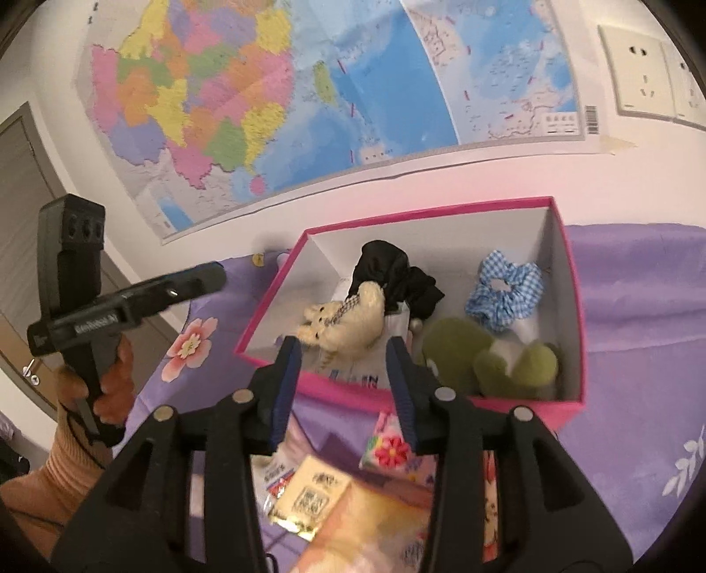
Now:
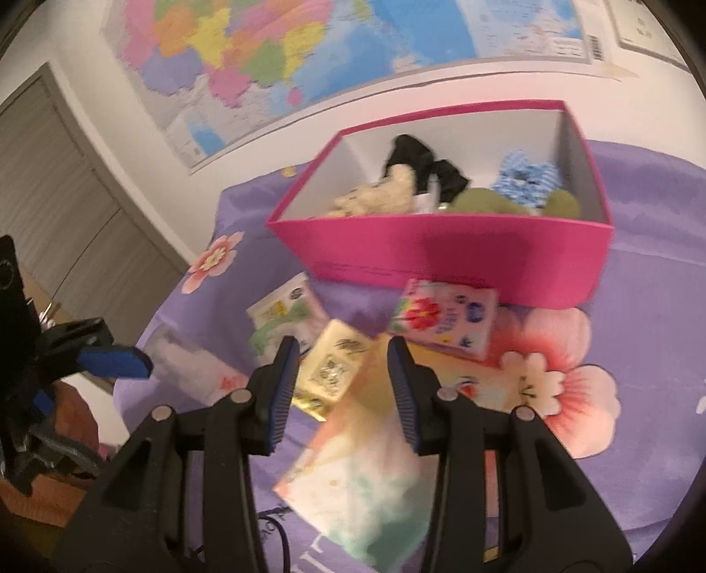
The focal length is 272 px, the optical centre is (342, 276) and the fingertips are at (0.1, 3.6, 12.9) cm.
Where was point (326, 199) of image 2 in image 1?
[295, 309]
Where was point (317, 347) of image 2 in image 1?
[296, 479]
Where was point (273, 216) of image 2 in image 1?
[240, 347]
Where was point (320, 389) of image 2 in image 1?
[301, 514]
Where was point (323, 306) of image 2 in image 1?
[300, 427]
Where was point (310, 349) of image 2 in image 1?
[290, 476]
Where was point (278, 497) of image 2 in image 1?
out of view
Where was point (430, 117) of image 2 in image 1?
[403, 220]
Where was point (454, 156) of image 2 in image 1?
[428, 257]
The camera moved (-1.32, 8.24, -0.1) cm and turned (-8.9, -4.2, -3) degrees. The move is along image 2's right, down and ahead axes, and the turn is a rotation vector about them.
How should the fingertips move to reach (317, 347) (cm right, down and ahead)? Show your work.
Same point in image 1: (296, 479)
Lens distortion: too large to triangulate
Depth ≈ 20.2 cm
Right of the camera = (x - centre x) * depth / focal length = (317 - 342) * 20.2 / 272 = -1.9 cm
Down from the camera = (y - centre y) * depth / focal length = (347 - 276) * 20.2 / 272 = 5.3 cm
Offset = (right, down, depth) - fingertips = (-1.9, 5.3, 20.2) - (0.1, 3.6, 12.9) = (-2.0, 1.7, 7.3) cm
Between the fingers? no
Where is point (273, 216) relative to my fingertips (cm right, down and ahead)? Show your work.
Same point in image 1: (240, 347)
Lens distortion: small
Corrected for the turn = (240, 347) rotated by (8.9, 4.2, 3) degrees = (262, 298)
Shift in y = 298 - 216 = 82 px
Pixels from centre = 298 - 276 = 22 px
Depth = (focal length * move down - pixels from centre * move ahead) / shift = (272 * 8.24 - 22 * (-0.1)) / 82 = (2241.28 - (-2.2)) / 82 = 2243.48 / 82 = 27.4 cm
Right of the camera ≈ -7.1 cm
Down from the camera ≈ -6.3 cm
Offset = (right, down, depth) - fingertips = (-7.1, -6.3, 27.4) - (0.1, 3.6, 12.9) = (-7.2, -9.9, 14.5) cm
Between the fingers? no
